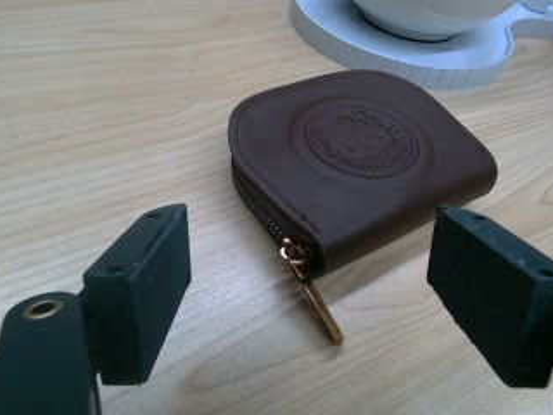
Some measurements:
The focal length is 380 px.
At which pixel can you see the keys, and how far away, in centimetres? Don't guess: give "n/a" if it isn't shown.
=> n/a
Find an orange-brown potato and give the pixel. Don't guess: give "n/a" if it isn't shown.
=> n/a
